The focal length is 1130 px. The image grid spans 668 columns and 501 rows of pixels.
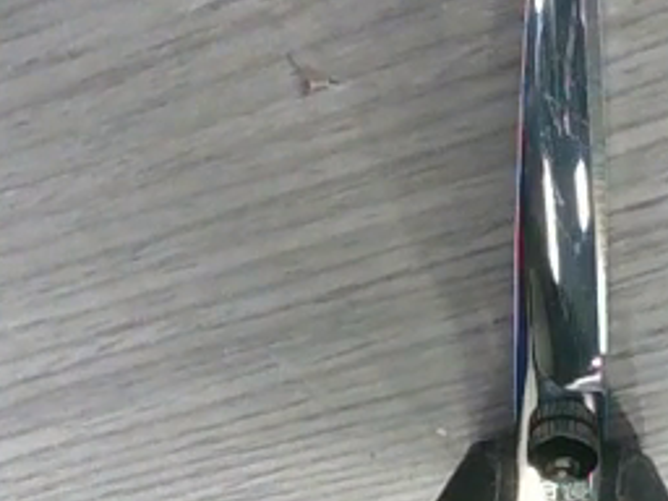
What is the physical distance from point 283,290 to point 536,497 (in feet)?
0.14

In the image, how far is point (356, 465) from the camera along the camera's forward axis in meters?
0.15

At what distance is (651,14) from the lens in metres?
0.11

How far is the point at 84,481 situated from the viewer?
6.39 inches

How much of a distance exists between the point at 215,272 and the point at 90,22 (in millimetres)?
31

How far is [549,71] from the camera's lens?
110 millimetres

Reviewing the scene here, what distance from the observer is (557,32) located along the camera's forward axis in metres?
0.11

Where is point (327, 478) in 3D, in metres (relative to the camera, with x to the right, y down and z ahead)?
(0.000, 0.031, 0.154)

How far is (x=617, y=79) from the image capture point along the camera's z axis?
0.11m

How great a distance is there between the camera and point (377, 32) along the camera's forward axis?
113 mm

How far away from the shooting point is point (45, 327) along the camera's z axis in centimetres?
14.5

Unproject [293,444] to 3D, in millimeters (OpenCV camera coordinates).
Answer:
(-5, 26, 151)

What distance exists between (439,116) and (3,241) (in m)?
0.05

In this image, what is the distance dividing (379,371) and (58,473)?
50 millimetres

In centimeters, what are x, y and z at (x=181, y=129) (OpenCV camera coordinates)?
(-1.5, -1.2, 12.4)

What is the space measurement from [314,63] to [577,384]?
1.91 inches

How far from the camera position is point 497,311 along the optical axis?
0.13m
